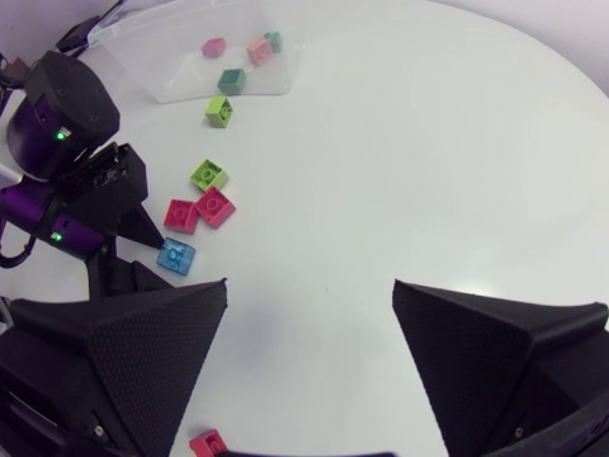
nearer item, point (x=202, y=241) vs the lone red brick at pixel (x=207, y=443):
lone red brick at pixel (x=207, y=443)
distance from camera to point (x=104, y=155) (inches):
6.6
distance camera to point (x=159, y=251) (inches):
12.2
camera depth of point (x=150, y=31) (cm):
24.4
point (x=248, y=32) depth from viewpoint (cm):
25.6
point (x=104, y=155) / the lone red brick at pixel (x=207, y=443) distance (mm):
268
